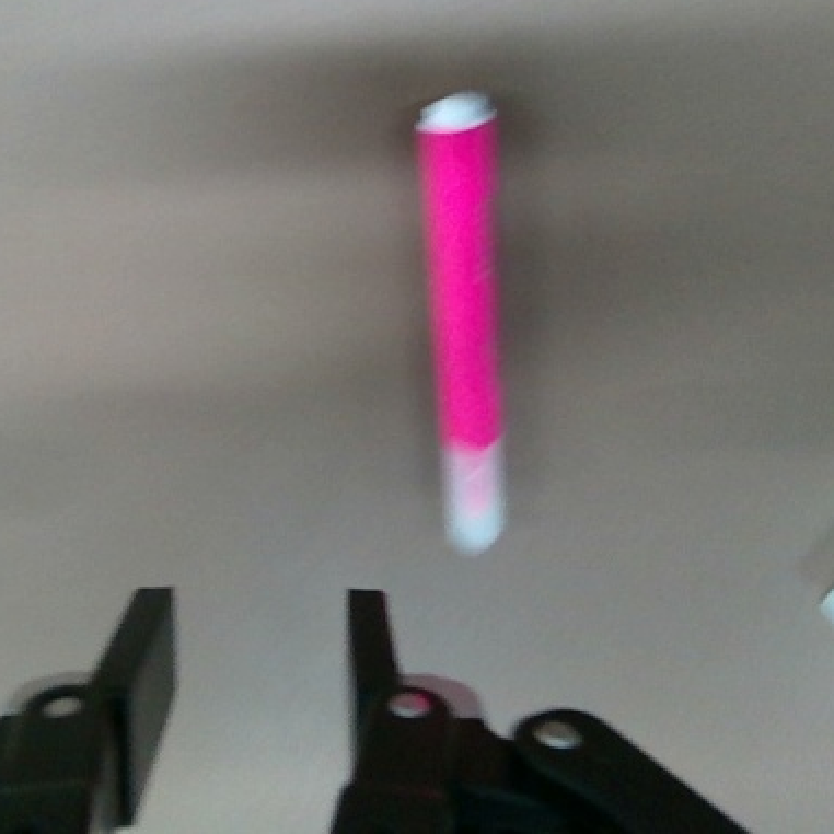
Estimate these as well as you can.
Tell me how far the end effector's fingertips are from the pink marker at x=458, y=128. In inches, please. 4.8 in
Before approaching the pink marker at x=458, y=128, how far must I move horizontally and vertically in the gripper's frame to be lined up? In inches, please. right 1.8 in, up 4.1 in
